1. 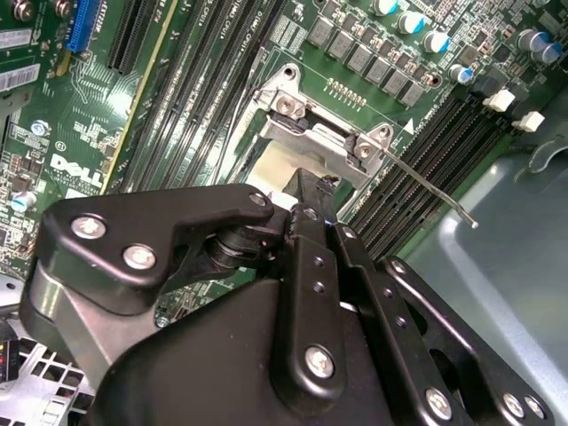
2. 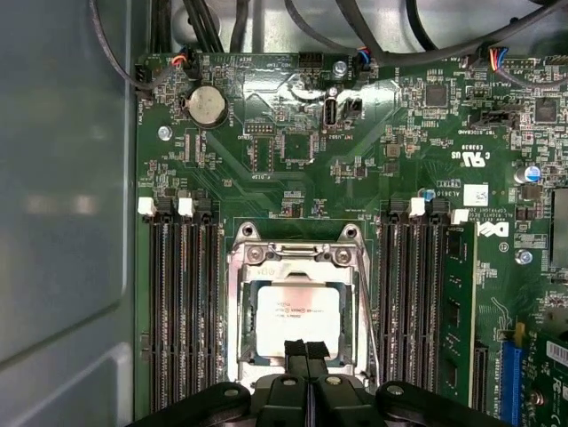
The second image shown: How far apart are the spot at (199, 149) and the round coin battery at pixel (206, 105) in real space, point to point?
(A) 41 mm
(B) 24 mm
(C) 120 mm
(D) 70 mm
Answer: (B)
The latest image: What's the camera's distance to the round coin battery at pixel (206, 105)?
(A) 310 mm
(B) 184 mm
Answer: (B)
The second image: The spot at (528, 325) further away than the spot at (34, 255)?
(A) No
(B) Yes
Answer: (B)
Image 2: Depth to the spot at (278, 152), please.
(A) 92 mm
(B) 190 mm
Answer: (B)
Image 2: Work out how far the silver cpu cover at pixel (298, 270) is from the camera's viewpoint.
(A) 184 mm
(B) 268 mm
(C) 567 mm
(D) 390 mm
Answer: (A)
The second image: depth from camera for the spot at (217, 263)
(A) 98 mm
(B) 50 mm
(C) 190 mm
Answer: (C)
